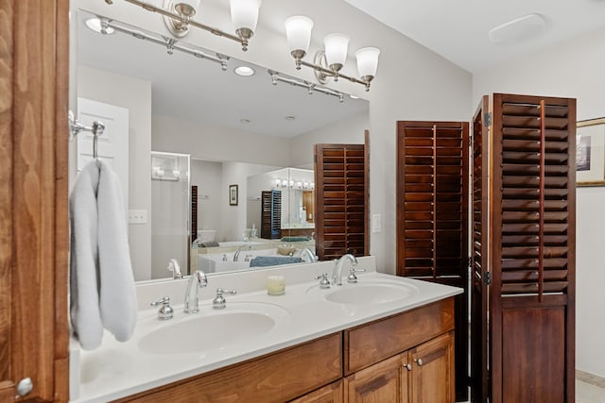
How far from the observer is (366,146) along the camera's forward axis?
2.20 m

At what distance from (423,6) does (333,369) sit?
214 centimetres

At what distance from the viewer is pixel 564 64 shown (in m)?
2.46

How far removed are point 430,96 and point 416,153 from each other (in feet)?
2.26

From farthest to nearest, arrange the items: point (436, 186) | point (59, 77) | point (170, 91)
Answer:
point (436, 186), point (170, 91), point (59, 77)

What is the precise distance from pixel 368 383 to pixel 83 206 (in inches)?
45.9

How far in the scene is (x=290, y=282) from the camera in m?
1.83

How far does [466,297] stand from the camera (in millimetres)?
2184

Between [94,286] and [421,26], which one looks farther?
[421,26]

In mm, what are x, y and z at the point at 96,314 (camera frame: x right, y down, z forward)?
(-459, 253, 760)

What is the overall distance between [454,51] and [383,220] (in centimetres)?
146

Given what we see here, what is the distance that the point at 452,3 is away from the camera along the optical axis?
2.09m

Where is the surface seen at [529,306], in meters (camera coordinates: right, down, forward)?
(1.17, 0.54, 1.75)

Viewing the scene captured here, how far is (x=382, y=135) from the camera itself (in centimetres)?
228

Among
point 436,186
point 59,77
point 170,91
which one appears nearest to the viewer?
point 59,77

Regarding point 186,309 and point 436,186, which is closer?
point 186,309

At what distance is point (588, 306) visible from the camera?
92.7 inches

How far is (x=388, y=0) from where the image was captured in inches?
82.3

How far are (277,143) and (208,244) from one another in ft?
2.18

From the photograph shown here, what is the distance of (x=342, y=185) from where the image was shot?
2.16 metres

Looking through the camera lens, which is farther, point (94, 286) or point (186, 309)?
point (186, 309)

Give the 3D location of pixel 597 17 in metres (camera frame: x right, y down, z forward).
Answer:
(1.87, -1.17, 2.16)

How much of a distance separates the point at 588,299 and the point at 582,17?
73.6 inches
